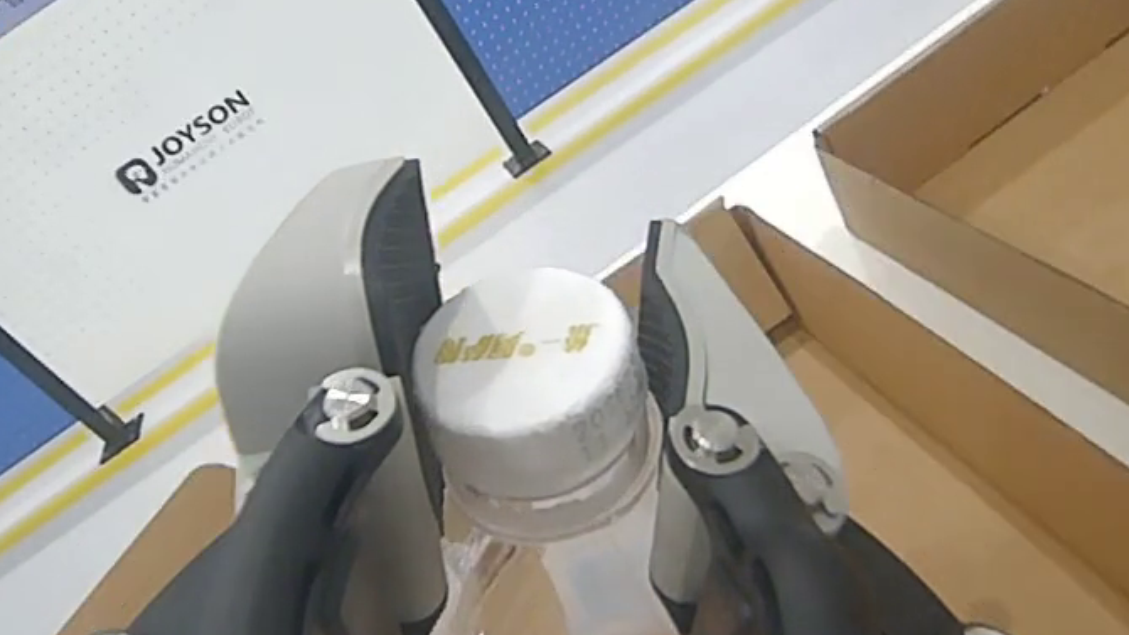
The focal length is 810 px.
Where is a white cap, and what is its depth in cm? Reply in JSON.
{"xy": [526, 374], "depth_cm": 11.7}
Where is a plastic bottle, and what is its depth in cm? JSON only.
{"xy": [563, 522], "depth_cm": 11.9}
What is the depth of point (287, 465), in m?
0.091
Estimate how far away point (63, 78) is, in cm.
197.3
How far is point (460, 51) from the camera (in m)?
2.274
